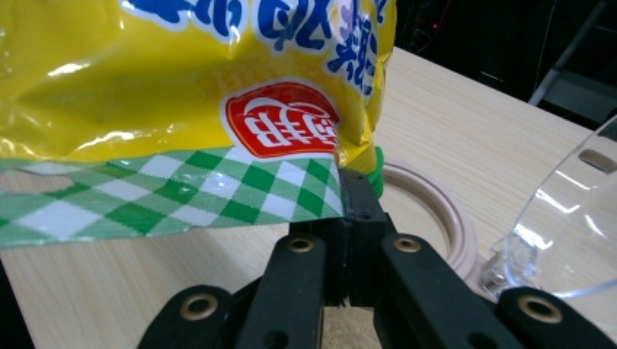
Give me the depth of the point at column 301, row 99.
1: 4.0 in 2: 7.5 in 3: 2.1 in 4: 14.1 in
1
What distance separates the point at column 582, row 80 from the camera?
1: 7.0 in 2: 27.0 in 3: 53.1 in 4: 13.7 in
3
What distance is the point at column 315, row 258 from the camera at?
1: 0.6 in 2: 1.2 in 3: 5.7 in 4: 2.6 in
4
